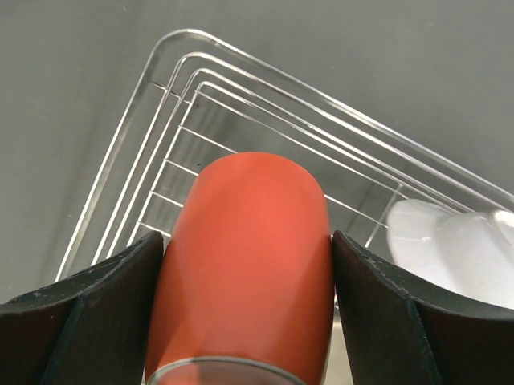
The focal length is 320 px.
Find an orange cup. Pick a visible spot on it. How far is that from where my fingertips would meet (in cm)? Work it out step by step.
Where the fingertips would meet: at (249, 237), depth ≈ 14.9 cm
Orange cup: at (243, 305), depth ≈ 10.0 cm
Forward = object depth - fingertip depth = 10.0 - 14.9 = -4.9 cm
Right of the fingertips ≈ 0.0 cm
Down from the fingertips ≈ 1.5 cm
Total distance = sqrt(forward^2 + right^2 + down^2) = sqrt((-4.9)^2 + 0.0^2 + 1.5^2) = 5.1 cm
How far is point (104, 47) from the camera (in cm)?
25.5
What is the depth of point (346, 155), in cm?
29.2
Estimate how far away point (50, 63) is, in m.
0.253
